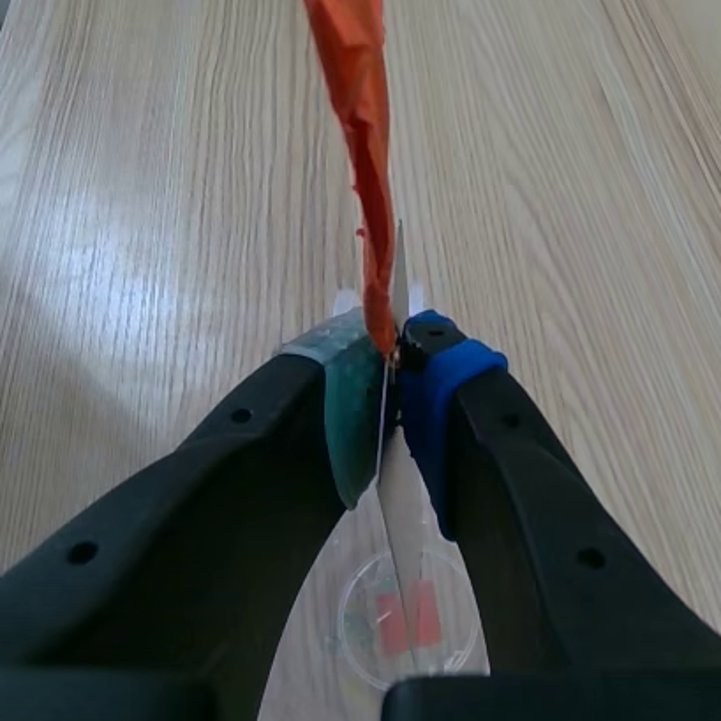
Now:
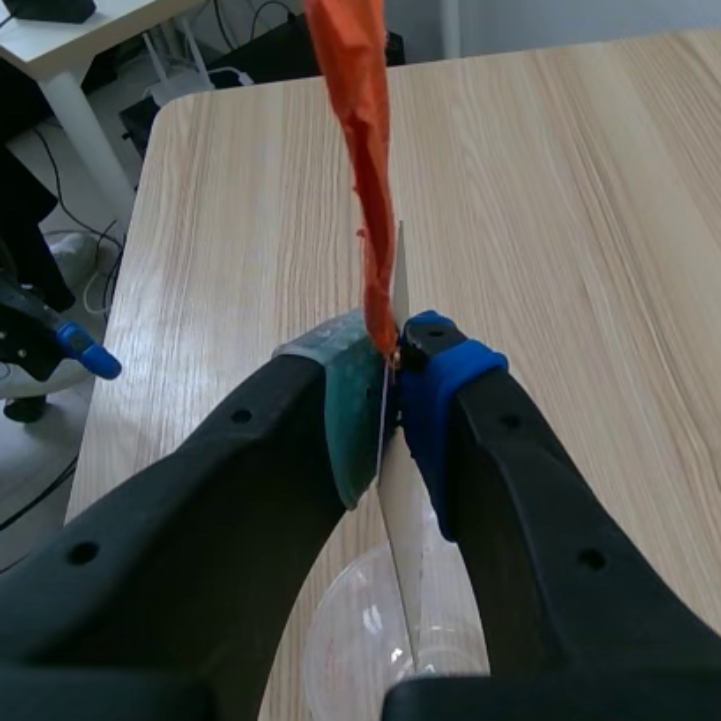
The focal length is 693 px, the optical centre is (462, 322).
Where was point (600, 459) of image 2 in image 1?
[628, 299]
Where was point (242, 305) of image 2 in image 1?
[147, 114]
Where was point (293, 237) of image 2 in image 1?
[219, 34]
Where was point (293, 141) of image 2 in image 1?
out of view
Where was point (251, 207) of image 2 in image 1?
[165, 0]
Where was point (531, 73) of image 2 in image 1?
out of view
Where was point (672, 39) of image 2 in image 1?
out of view
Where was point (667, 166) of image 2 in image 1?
out of view
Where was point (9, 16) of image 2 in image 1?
out of view
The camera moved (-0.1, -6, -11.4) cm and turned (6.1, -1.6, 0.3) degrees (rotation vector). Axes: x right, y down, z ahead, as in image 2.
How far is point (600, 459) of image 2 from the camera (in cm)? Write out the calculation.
Same point in image 1: (628, 299)
Lens distortion: small
With the camera's turn undone = (628, 299) rotated by (-6.1, 1.6, -0.3) degrees = (649, 372)
Disparity in y = 372 − 459 = -87 px
Pixels from centre = 372 − 322 = 50 px
Depth = (focal length × move down − pixels from centre × move ahead) ÷ disparity = (693 × (-6) − 50 × (-11.4)) ÷ (-87) = (-4158 − (-570)) ÷ (-87) = -3588 ÷ (-87) = 41.2 cm
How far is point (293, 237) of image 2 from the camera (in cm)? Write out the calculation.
Same point in image 1: (219, 34)
Lens distortion: small
With the camera's turn undone = (219, 34) rotated by (-6.1, 1.6, -0.3) degrees = (248, 120)
Disparity in y = 120 − 237 = -117 px
Pixels from centre = 120 − 322 = -202 px
Depth = (focal length × move down − pixels from centre × move ahead) ÷ disparity = (693 × (-6) − (-202) × (-11.4)) ÷ (-117) = (-4158 − 2302.8) ÷ (-117) = -6460.8 ÷ (-117) = 55.2 cm
